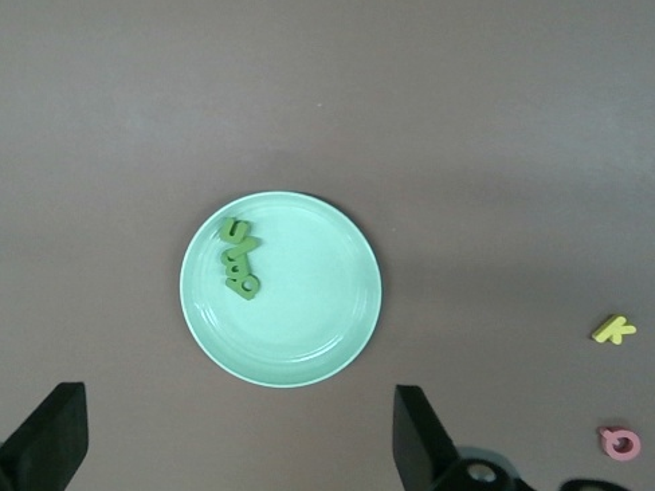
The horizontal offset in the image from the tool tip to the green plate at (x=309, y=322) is 0.047 m to the right.
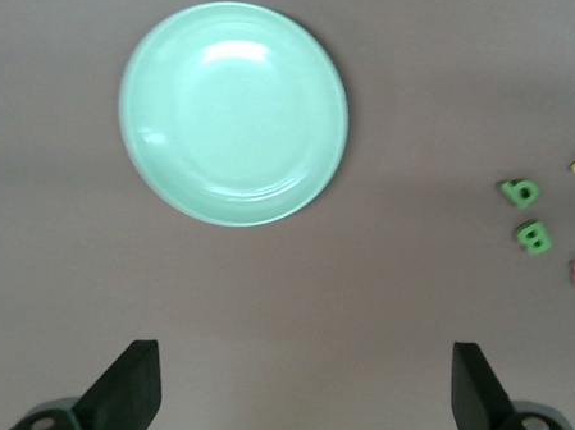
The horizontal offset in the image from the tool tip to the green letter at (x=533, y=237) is 0.200 m to the right.
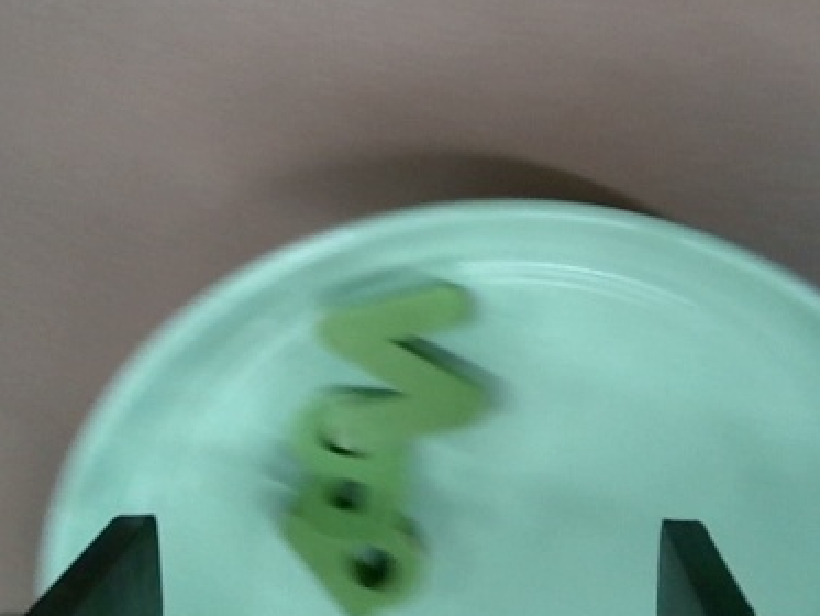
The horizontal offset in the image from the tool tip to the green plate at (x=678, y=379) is 0.058 m to the right.
